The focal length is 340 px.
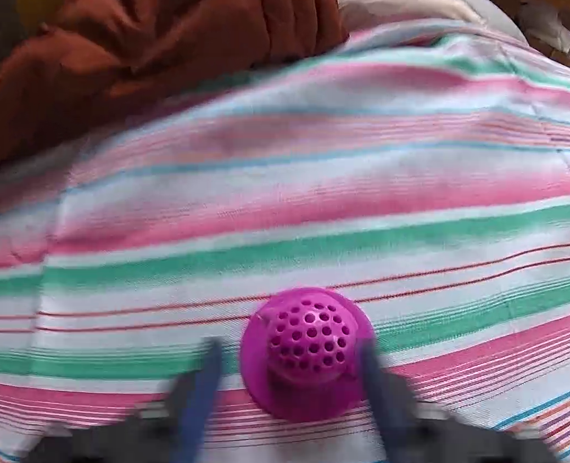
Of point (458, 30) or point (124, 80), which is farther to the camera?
point (458, 30)

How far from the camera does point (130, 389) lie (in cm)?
12.3

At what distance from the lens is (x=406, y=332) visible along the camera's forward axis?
13.0 cm

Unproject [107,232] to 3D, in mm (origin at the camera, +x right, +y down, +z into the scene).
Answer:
(-90, -1, 155)

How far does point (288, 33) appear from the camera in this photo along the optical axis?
206 millimetres

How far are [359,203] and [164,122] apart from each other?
12.1cm

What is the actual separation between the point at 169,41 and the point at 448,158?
182 millimetres

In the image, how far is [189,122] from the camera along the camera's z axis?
0.179m

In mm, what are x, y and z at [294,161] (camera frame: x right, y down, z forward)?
(5, -36, 171)

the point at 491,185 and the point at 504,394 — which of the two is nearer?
the point at 504,394

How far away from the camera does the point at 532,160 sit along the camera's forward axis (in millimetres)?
169

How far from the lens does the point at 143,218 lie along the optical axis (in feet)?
0.520

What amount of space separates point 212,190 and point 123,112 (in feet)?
0.298

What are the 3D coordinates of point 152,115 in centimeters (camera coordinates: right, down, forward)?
(-8.2, -7.4, 19.2)

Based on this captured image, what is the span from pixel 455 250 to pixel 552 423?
101mm

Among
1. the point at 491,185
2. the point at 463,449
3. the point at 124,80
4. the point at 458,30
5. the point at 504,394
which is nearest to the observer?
the point at 463,449

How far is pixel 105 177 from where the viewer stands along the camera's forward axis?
0.169 meters

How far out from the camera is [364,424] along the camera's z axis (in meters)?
0.114

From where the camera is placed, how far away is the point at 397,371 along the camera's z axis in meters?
0.123

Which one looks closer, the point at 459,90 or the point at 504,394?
the point at 504,394

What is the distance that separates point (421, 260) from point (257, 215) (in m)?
0.079

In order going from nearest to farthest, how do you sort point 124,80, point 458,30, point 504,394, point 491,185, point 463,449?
point 463,449 < point 504,394 < point 491,185 < point 124,80 < point 458,30
